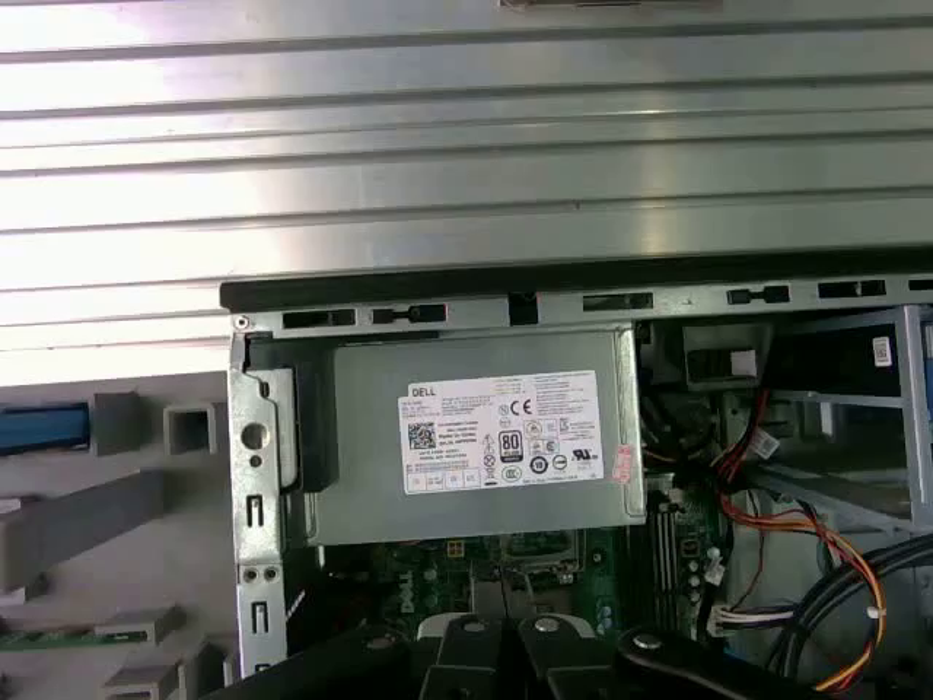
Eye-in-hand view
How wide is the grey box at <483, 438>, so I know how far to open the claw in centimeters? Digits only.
7.6

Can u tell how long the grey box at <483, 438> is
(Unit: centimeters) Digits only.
11.6

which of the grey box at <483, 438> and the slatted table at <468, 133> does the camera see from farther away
slatted table

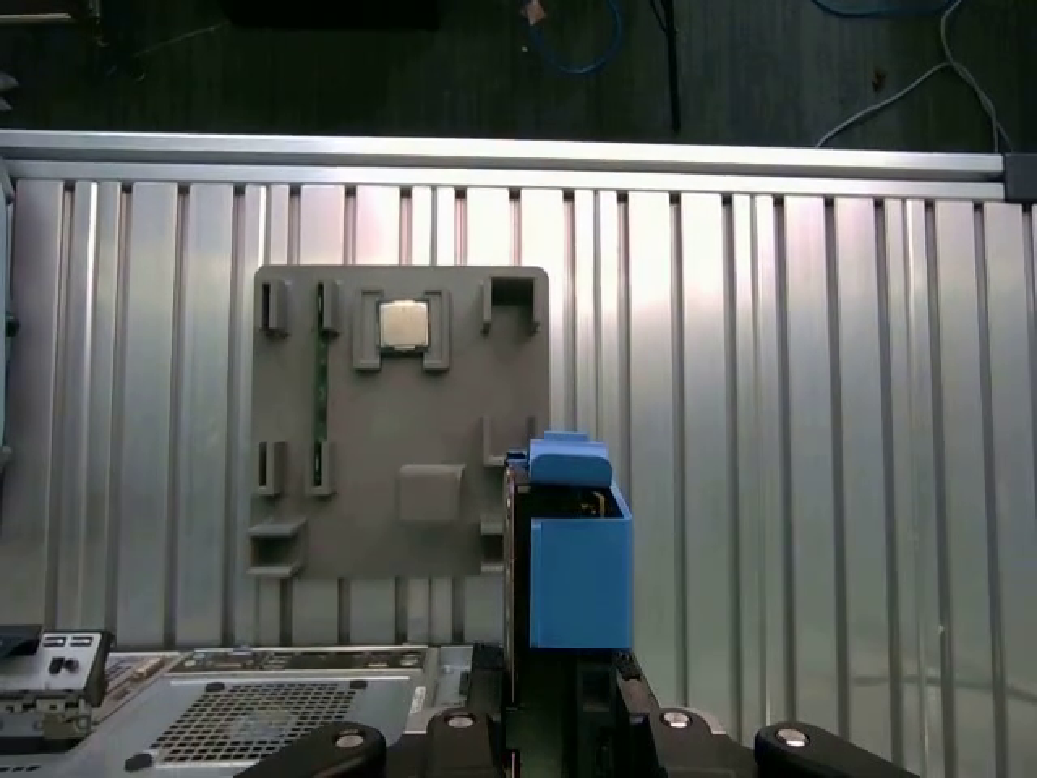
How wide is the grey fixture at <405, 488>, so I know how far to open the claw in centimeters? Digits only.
20.1

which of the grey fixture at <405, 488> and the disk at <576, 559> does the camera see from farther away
grey fixture

